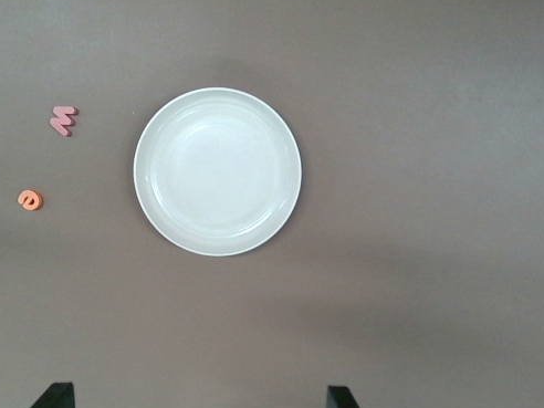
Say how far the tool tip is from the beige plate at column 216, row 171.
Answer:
approx. 38.5 centimeters
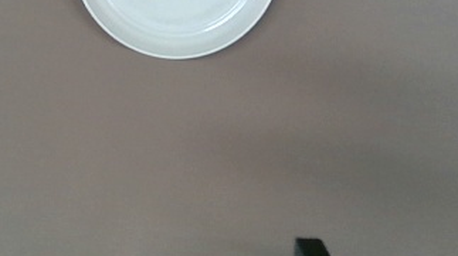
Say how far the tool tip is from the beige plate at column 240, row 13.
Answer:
approx. 39.5 centimeters
